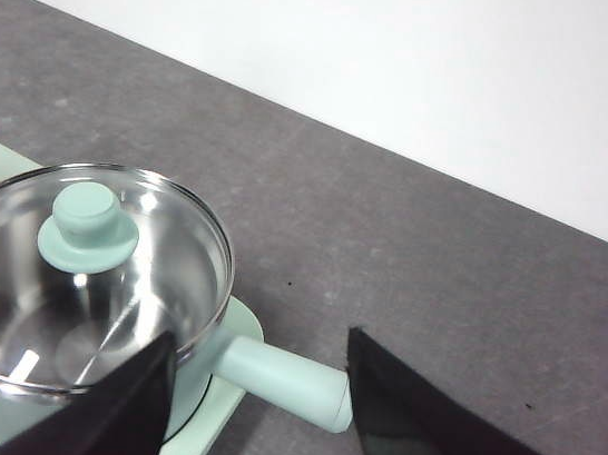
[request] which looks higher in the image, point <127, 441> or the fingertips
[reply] the fingertips
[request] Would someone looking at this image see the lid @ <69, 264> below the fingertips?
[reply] no
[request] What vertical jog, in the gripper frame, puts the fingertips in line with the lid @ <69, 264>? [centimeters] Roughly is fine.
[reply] down by 4
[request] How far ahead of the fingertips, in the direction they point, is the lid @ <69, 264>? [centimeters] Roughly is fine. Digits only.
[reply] 12
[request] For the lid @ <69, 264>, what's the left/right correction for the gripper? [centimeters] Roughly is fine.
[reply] left by 10
